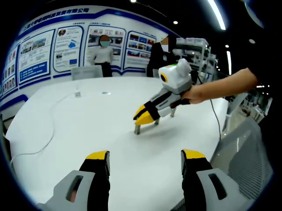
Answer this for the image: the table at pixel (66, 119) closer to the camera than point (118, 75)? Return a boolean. true
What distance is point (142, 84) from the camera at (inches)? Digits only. 33.8
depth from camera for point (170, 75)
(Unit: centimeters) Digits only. 19.9
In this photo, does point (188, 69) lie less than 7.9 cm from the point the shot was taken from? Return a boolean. false
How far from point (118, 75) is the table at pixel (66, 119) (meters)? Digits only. 2.211
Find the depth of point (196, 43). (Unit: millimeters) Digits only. 1677
